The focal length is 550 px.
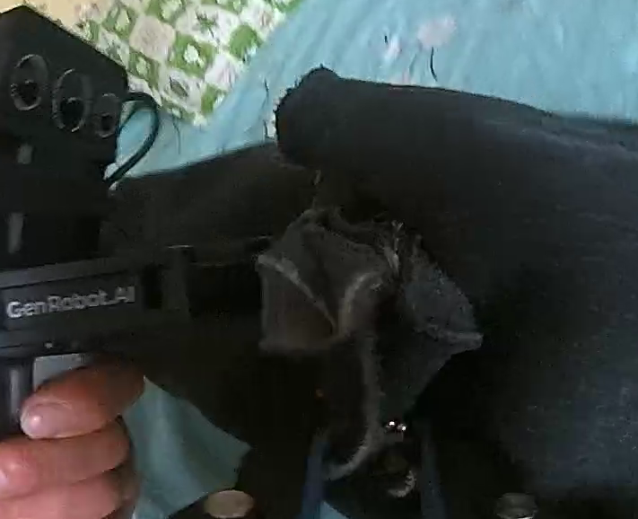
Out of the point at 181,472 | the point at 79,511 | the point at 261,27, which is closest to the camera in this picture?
the point at 79,511

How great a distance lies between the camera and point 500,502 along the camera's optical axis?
7.5 cm

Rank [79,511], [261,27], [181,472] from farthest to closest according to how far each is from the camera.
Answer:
[261,27]
[181,472]
[79,511]

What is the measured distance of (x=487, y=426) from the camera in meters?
0.101

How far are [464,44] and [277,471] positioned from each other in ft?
0.750

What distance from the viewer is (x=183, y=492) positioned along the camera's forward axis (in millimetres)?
205

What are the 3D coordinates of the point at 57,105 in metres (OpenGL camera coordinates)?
(-0.092, 0.053, -0.172)

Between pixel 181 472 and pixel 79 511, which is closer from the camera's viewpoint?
pixel 79 511

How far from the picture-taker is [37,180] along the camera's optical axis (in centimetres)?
16.6

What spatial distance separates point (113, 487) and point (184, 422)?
6.8cm

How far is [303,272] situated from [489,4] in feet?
0.715

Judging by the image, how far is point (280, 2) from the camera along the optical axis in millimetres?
512

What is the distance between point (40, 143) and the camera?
0.542 feet

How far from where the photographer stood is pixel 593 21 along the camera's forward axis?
0.188 metres

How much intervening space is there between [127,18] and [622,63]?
0.493 meters

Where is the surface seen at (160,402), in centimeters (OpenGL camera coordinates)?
(-7.8, -6.9, -25.7)

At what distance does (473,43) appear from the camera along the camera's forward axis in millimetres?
245

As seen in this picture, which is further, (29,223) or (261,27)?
(261,27)

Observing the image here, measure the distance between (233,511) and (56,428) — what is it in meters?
0.099

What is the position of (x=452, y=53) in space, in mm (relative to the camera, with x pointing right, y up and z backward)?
(65, 102, -254)

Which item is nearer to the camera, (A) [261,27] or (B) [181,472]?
(B) [181,472]

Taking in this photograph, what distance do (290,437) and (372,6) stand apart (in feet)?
1.099

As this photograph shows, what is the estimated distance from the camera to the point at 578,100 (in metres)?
0.174
